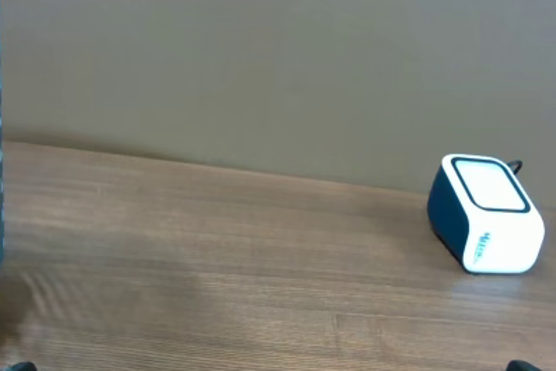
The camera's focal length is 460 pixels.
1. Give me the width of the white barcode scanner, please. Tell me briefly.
Looks like 117 millimeters.
